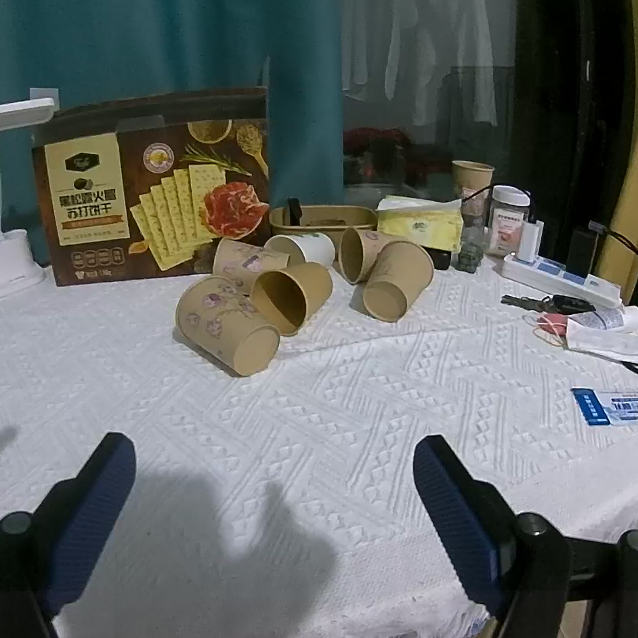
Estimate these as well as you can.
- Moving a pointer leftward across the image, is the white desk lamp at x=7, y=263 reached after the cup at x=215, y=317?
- yes
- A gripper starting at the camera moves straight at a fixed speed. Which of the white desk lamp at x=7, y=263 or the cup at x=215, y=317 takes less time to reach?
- the cup
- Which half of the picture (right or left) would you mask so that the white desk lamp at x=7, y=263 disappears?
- left
